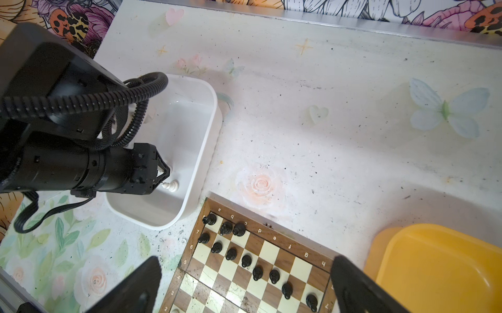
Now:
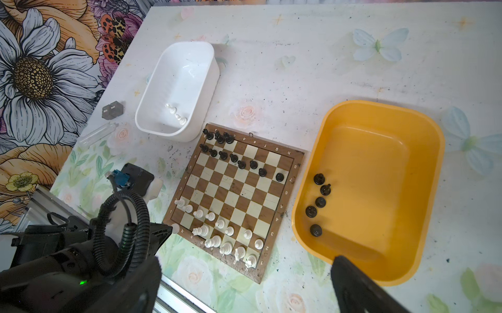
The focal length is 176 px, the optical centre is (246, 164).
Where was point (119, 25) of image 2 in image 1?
[79, 23]
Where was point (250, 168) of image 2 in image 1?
[269, 278]
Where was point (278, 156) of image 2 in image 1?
[309, 267]
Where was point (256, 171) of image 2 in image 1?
[277, 285]
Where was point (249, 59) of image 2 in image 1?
[263, 103]
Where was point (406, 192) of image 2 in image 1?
out of view
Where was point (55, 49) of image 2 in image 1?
out of view
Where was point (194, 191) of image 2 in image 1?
[192, 300]
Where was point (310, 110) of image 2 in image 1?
[350, 196]
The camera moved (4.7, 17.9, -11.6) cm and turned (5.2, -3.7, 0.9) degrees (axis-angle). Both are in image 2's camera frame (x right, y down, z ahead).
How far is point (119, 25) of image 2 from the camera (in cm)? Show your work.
In image 1: (79, 23)
Lens distortion: small, but non-square pixels can throw off triangulation
Depth ~ 65.0 cm
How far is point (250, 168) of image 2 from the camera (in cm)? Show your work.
In image 1: (269, 278)
Lens distortion: small, but non-square pixels can throw off triangulation
Depth ~ 36.6 cm
